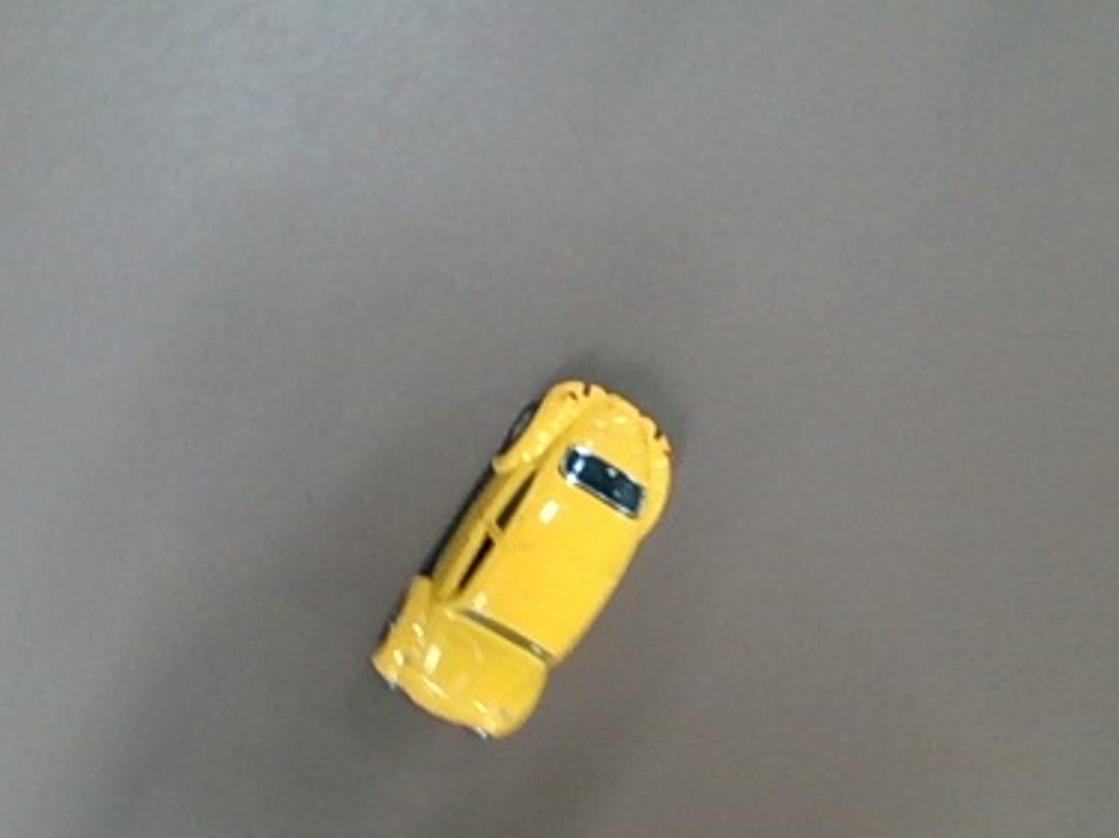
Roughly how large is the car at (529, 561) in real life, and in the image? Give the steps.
Physical size ≈ 10.5 cm
Edges: (430, 711), (634, 406)
Size in the image = √((634 − 430)² + (711 − 406)²) = 367 px
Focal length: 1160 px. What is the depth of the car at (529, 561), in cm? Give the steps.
Depth = focal length × physical size ÷ size in the image = 1160 × 10.5 ÷ 367 = 33.2 cm
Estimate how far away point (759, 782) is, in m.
0.375
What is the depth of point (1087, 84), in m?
0.335
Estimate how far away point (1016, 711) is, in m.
0.379
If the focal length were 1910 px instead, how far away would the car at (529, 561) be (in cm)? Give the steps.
Depth = focal length × physical size ÷ size in the image = 1910 × 10.5 ÷ 367 = 54.6 cm
